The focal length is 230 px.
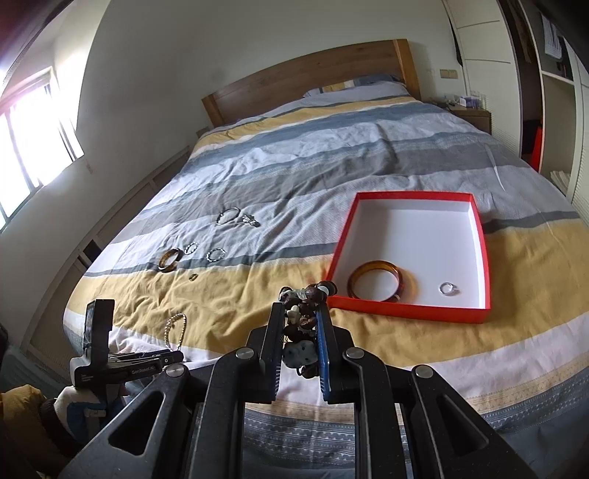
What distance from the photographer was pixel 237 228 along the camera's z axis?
0.50 m

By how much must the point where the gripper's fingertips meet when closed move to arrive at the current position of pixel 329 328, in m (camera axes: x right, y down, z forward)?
(0.012, -0.002, -0.034)

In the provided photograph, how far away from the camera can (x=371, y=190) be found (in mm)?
432

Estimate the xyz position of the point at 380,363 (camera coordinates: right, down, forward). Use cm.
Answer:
(2.9, 4.0, 7.1)

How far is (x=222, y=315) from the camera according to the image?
0.32 m

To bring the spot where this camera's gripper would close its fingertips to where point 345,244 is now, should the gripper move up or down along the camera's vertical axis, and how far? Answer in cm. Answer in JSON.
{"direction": "up", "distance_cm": 4.6}

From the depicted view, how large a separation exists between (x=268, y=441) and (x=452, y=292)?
0.28 m

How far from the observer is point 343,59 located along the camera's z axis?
1.26 m

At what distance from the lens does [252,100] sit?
162.6 cm

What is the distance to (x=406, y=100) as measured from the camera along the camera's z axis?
1.04 meters

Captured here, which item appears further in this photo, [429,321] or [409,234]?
[409,234]

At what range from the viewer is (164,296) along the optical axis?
1.336 ft

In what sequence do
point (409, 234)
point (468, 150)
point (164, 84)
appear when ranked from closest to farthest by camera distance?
point (409, 234)
point (468, 150)
point (164, 84)

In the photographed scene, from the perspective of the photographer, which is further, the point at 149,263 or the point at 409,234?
the point at 149,263

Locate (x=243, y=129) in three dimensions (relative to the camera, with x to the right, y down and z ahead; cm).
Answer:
(-40.5, -88.1, 143.7)

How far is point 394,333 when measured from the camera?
23.1 cm

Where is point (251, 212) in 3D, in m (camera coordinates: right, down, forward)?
(-0.118, -0.093, 0.538)

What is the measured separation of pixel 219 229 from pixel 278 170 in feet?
0.96

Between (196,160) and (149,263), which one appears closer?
(149,263)

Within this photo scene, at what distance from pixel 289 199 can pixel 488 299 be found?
447 mm

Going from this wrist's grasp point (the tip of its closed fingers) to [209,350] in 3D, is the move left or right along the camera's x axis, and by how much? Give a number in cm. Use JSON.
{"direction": "left", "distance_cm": 12.7}

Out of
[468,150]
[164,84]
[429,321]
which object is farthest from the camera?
[164,84]

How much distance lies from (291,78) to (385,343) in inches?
76.33

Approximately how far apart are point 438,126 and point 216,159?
114.6 cm

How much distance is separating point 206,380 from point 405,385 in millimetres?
70

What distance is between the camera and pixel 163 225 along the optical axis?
2.259 feet

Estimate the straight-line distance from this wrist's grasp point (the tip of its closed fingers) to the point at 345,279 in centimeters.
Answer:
18.7
